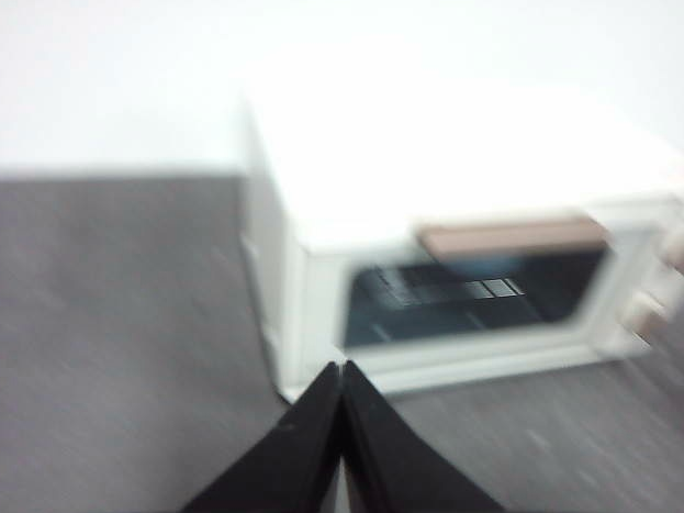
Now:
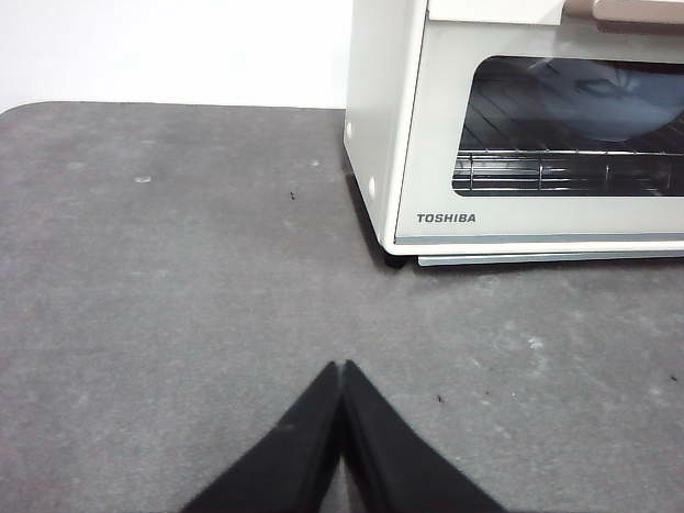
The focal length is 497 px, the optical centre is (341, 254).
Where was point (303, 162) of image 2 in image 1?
[209, 255]
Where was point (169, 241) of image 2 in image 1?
[82, 383]
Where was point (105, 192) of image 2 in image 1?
[11, 320]
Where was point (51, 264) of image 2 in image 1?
out of view
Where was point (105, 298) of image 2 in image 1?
[28, 469]
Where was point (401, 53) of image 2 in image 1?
[288, 268]
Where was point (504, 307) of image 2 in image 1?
hidden
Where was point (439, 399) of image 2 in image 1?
out of view
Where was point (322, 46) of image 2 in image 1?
[222, 117]
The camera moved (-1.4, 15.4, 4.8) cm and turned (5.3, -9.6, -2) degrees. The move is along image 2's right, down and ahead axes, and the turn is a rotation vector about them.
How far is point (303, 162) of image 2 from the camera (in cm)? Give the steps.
In image 1: (209, 255)
Lens distortion: small
Without the rotation = (209, 255) rotated by (-5.3, 9.6, 2) degrees = (294, 297)
Shift in y = 297 - 162 = 135 px
Pixels from centre = 297 - 254 = 43 px
Depth = (focal length * move down - pixels from centre * move ahead) / shift = (497 * 15.4 - 43 * 4.8) / 135 = (7653.8 - 206.4) / 135 = 7447.4 / 135 = 55.2 cm
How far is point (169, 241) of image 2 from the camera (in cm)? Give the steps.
In image 1: (82, 383)
Lens distortion: small
Without the rotation = (82, 383) rotated by (-5.3, 9.6, 2) degrees = (170, 415)
Shift in y = 415 - 241 = 174 px
Pixels from centre = 415 - 254 = 161 px
Depth = (focal length * move down - pixels from centre * move ahead) / shift = (497 * 15.4 - 161 * 4.8) / 174 = (7653.8 - 772.8) / 174 = 6881 / 174 = 39.5 cm
